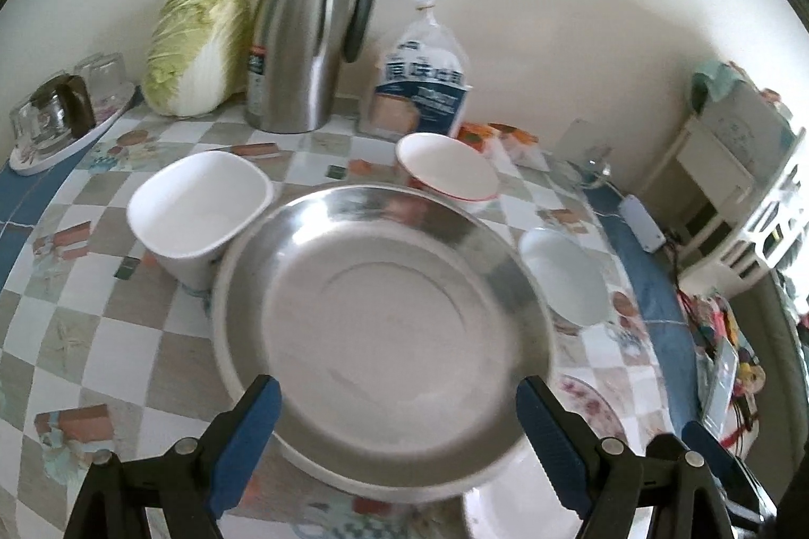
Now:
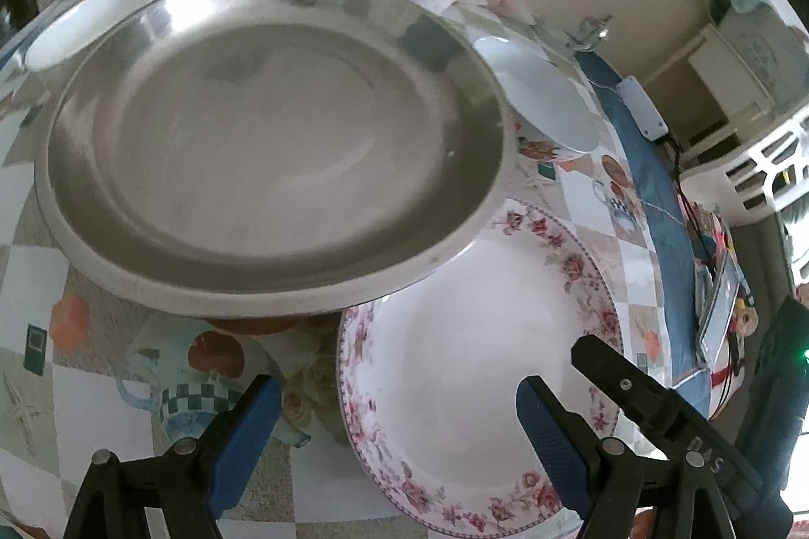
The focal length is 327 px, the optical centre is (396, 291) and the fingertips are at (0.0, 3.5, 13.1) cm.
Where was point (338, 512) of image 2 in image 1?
out of view
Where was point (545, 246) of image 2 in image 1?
[573, 398]
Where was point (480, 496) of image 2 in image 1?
out of view
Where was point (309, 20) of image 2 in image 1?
[399, 237]
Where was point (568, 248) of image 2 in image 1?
[589, 397]
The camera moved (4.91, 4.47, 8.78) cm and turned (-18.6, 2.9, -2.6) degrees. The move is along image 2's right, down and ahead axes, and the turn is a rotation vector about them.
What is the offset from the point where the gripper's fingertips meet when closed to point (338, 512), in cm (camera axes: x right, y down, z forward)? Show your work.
Same point in image 1: out of view, so can't triangulate
Depth by eye ≈ 12.6 cm
Right of the camera ≈ -2.7 cm
Down from the camera ≈ 10.4 cm
From the fingertips = (right, down, depth) − fingertips = (-2.7, 10.4, 12.6) − (0.0, 3.5, 13.1) = (-2.7, 6.9, -0.5) cm
Between the fingers? no
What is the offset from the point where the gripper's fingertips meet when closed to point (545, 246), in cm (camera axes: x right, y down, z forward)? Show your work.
Same point in image 1: (573, 398)
Lens distortion: too large to triangulate
Depth by eye ≈ 18.7 cm
Right of the camera ≈ 9.3 cm
Down from the camera ≈ -2.8 cm
From the fingertips = (right, down, depth) − fingertips = (9.3, -2.8, 18.7) − (0.0, 3.5, 13.1) = (9.3, -6.3, 5.6) cm
Between the fingers? no
